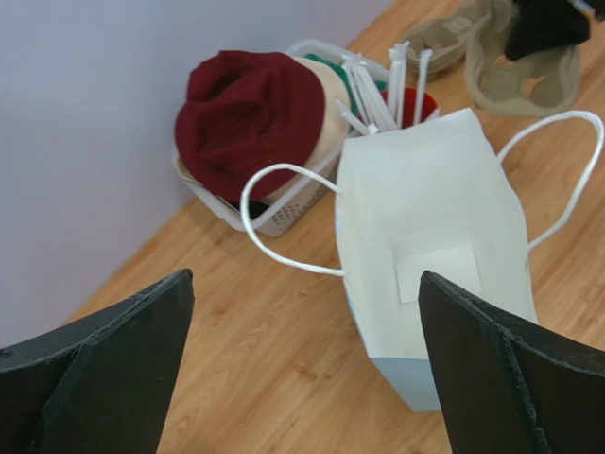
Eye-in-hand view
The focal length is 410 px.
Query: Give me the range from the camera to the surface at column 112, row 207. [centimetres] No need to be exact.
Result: Around 71 centimetres.
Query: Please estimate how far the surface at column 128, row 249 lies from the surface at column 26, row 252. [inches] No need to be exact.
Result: Estimated: 6 inches.
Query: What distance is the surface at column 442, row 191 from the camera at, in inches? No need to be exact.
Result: About 18 inches.
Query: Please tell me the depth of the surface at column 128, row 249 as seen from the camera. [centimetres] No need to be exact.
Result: 77 centimetres, roughly.
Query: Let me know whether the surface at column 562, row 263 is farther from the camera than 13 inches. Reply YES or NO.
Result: YES.
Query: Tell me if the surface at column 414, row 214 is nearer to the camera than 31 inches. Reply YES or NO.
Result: YES.
